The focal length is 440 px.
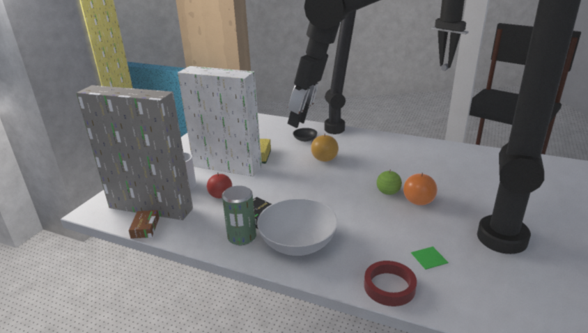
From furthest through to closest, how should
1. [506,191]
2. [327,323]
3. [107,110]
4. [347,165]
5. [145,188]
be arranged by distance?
[327,323]
[347,165]
[145,188]
[107,110]
[506,191]

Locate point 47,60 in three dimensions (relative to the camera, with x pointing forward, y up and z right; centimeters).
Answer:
(189.6, 45.3, -105.6)

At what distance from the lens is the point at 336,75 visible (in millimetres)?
1397

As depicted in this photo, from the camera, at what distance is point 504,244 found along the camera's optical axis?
0.925m

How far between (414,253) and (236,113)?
570 millimetres

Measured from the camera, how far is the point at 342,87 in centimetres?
141.9

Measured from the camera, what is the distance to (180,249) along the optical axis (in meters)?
0.984

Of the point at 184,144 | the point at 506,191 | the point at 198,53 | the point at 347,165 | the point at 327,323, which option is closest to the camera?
the point at 506,191

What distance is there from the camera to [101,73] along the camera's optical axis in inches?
85.25

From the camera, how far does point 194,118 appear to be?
4.026 feet

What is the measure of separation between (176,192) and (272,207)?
0.230 m

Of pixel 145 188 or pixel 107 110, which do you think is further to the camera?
pixel 145 188

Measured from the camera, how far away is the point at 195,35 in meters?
2.644

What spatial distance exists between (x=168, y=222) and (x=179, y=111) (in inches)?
73.64

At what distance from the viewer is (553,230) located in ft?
3.286

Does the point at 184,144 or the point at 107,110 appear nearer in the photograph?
the point at 107,110

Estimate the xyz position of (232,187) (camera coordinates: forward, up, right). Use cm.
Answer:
(97.4, -4.7, -13.6)

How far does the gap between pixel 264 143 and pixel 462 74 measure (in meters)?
1.125

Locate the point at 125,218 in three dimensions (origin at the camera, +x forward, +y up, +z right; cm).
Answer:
(109.5, -12.8, -41.8)

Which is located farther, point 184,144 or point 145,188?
point 184,144

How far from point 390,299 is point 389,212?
0.305 meters

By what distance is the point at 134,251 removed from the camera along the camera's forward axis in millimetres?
2186

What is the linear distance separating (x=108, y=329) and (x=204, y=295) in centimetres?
39.5
